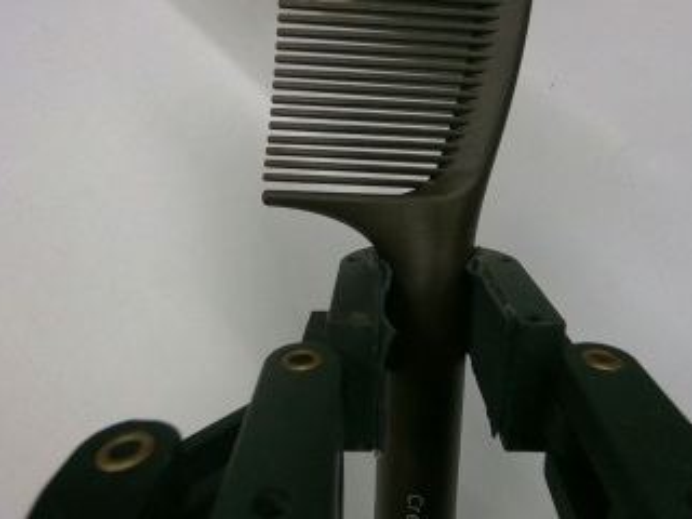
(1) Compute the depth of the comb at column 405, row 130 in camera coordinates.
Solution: Looks like 9.1 cm.
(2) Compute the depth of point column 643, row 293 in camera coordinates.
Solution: Looks like 16.7 cm.
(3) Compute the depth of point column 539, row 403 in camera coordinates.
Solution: Looks like 7.2 cm.
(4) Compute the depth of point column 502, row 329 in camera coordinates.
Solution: Looks like 7.3 cm.
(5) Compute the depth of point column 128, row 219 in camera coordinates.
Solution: Looks like 18.3 cm.
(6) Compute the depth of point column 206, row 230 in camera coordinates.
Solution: Looks like 18.1 cm.
